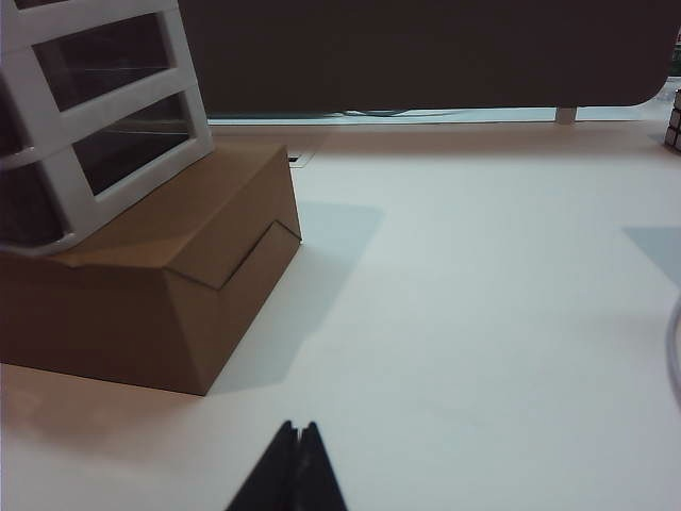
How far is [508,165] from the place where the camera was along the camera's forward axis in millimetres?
534

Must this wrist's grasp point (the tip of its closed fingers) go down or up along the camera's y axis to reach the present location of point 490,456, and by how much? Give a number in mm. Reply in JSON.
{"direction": "down", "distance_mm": 63}

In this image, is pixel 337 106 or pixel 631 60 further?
pixel 337 106

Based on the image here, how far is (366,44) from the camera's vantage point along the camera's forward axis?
61.2 cm

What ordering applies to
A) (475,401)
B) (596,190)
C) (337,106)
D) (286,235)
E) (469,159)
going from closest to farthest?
(475,401), (286,235), (596,190), (469,159), (337,106)

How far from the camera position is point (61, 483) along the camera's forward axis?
247 mm

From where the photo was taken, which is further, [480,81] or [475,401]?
[480,81]

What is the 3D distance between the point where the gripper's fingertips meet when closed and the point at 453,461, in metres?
0.17

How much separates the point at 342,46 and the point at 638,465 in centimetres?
55.4

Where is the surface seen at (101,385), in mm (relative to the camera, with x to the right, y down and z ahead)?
(-152, 82, 303)

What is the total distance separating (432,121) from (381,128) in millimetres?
72

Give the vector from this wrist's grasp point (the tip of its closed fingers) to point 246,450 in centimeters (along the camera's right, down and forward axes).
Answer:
(-4.4, 6.6, 15.9)

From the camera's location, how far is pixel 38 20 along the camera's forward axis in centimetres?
23.3

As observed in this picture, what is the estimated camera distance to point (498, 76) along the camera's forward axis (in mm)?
601

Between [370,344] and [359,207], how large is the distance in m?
0.20

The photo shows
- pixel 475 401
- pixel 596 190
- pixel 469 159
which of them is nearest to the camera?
pixel 475 401

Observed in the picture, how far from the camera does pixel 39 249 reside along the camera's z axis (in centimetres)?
26.1

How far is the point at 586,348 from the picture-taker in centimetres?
29.7

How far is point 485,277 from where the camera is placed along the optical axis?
36.7 cm

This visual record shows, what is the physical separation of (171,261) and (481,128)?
50.2cm

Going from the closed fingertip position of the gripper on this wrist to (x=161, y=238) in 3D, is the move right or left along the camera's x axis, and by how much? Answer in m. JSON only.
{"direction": "left", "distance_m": 0.093}

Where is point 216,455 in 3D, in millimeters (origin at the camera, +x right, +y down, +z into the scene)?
(-68, 105, 254)

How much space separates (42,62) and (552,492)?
0.33 meters

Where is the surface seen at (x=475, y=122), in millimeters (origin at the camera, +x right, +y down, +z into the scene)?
(174, -177, 656)

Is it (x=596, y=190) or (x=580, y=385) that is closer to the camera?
(x=580, y=385)

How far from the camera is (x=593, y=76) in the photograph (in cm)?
58.0

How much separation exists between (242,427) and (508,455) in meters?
0.14
